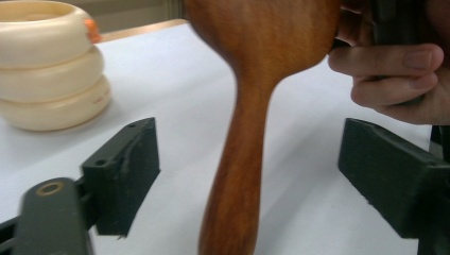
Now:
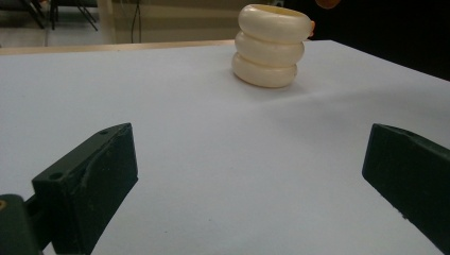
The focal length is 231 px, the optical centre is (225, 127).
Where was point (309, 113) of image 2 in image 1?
hidden
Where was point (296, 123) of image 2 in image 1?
hidden
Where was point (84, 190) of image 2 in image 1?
on the gripper
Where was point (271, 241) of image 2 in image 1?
out of view
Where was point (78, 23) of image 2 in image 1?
out of view
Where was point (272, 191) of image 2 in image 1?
out of view
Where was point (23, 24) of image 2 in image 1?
out of view
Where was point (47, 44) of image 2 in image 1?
out of view
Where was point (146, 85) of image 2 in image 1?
out of view
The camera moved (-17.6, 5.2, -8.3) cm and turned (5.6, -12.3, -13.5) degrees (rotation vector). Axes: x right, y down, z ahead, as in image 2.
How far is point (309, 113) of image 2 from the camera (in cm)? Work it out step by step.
Same point in image 1: hidden, so can't triangulate
Depth by eye ≈ 30.5 cm
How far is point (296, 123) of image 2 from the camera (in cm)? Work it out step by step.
Same point in image 1: hidden, so can't triangulate
Depth by eye ≈ 27.8 cm
